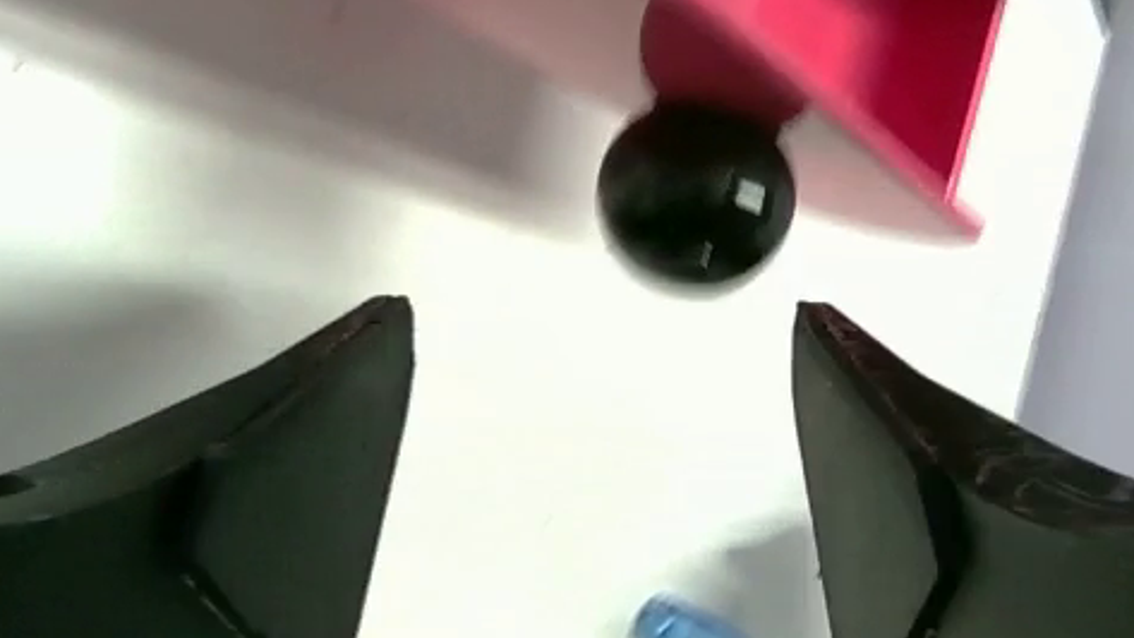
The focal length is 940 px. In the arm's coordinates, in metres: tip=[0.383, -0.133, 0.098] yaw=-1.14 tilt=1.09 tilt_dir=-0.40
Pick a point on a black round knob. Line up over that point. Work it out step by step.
Black round knob: pixel (694, 183)
Where the gripper would land: (277, 238)
Gap right in the picture ≈ 0.001 m
Gap up in the picture ≈ 0.024 m
Picture right, in the arm's axes = (cos(yaw), sin(yaw)) = (cos(-1.14), sin(-1.14)) = (0.418, -0.909)
Picture up, in the arm's axes = (-sin(yaw), cos(yaw)) = (0.909, 0.418)
Move = gap right * picture right + gap up * picture up = 0.001 * (0.418, -0.909) + 0.024 * (0.909, 0.418) = (0.022, 0.009) m
New position = tip + move = (0.383, -0.133) + (0.022, 0.009) = (0.405, -0.124) m
Length of the move = sqrt(0.022^2 + 0.009^2) = 0.024 m
Lined up already (within 0.02 m)? 0.024 >= 0.02, so no
